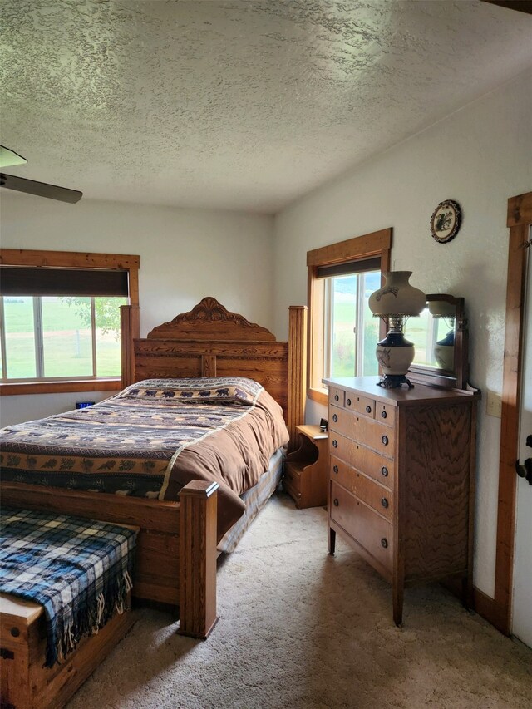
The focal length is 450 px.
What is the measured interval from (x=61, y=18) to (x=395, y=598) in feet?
8.92

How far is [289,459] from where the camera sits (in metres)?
3.75

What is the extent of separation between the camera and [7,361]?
14.2 ft

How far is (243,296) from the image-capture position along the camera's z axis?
4770 millimetres

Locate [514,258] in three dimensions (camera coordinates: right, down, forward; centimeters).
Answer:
(110, -42, 198)

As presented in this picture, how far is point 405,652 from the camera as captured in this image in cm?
191

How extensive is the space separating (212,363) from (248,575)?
2.01 meters

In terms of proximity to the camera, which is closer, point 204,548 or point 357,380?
point 204,548

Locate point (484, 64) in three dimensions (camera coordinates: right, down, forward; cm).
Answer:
(91, -121, 186)

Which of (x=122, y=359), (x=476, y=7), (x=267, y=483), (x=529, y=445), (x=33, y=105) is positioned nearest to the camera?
(x=476, y=7)

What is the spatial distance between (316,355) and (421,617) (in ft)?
7.69

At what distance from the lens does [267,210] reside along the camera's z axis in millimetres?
4602

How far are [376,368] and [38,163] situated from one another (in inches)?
113

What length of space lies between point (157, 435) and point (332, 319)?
2013 mm

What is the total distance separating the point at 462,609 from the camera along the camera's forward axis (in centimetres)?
222

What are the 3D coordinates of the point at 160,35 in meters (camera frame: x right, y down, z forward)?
(-0.40, -1.20, 1.68)

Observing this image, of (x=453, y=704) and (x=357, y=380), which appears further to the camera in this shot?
(x=357, y=380)

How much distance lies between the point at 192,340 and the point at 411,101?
2.62 m

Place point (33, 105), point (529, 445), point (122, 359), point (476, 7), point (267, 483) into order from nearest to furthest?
1. point (476, 7)
2. point (529, 445)
3. point (33, 105)
4. point (267, 483)
5. point (122, 359)

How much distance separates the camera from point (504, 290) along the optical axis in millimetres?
2045

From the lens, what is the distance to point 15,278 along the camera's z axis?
423 centimetres

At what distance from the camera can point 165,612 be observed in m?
2.16

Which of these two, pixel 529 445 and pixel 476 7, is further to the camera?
pixel 529 445
